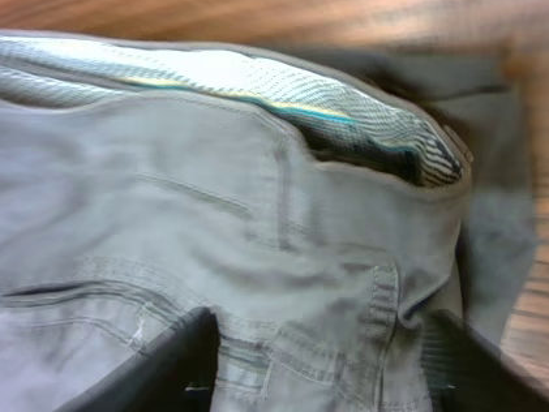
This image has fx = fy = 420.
The grey cloth @ (150, 181) closer than 7 cm to the fingertips? Yes or no?
Answer:
No.
